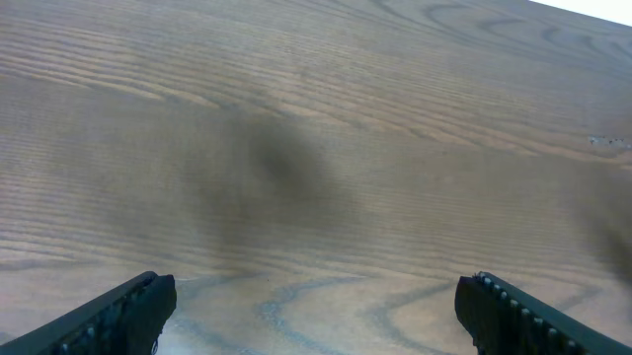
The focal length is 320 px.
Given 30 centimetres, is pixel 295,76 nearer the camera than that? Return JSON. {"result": false}
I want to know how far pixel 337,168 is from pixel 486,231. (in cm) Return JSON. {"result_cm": 19.7}
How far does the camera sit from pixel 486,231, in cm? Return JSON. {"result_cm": 38.7}
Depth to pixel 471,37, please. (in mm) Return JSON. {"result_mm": 523}
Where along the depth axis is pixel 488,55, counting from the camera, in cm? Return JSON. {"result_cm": 51.6}
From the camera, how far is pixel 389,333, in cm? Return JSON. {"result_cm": 31.7}
